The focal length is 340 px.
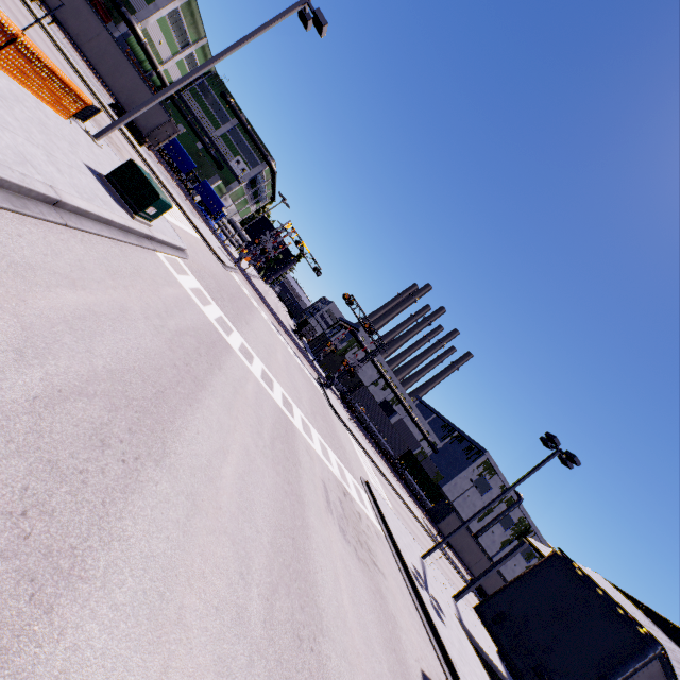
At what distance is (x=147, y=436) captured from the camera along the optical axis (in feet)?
15.1

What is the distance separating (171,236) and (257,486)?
11818mm

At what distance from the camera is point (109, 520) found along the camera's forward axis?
10.7 ft

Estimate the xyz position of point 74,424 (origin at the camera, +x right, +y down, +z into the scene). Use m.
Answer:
(-2.84, 0.90, 3.64)

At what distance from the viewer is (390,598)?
9656mm

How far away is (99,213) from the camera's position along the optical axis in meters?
7.87

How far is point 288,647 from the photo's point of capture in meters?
4.38

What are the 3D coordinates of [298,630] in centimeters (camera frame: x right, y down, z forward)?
(-59, 410, 480)

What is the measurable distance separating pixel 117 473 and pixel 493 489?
73.4 metres

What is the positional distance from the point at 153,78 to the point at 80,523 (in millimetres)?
65008

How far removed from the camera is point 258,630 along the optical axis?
410 centimetres

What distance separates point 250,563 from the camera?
15.8 feet

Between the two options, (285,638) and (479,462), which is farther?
(479,462)

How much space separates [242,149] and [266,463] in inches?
2506

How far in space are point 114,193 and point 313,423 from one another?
1256cm

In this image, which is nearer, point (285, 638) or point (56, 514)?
point (56, 514)

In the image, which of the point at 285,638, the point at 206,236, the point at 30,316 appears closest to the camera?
the point at 30,316

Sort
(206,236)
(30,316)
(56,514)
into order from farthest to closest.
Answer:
(206,236)
(30,316)
(56,514)

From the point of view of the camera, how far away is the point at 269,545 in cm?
561

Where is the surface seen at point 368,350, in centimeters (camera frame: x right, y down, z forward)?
(532, 191, 6425)

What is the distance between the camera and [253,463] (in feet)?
23.6

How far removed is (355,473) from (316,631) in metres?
14.2

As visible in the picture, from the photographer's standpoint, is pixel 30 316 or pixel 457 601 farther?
pixel 457 601
